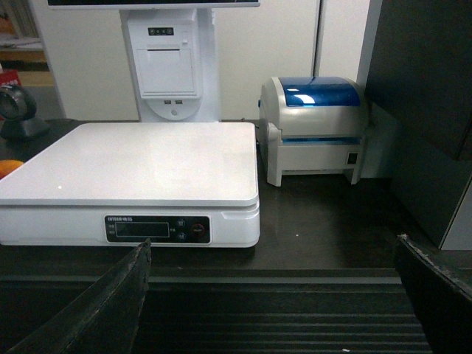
the printer at pixel column 313, row 118 left/right of gripper	right
fingertip approach offset of the scale at pixel column 57, row 208	224 millimetres
camera-to-printer at pixel column 313, row 118 distance	490 millimetres
the scale at pixel column 57, row 208 sideways correction	240 millimetres to the left
